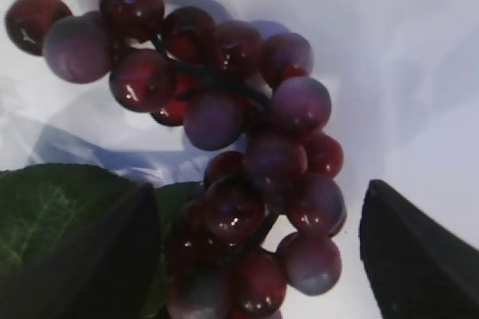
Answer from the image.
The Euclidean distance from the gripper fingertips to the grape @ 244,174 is 0.9 centimeters.
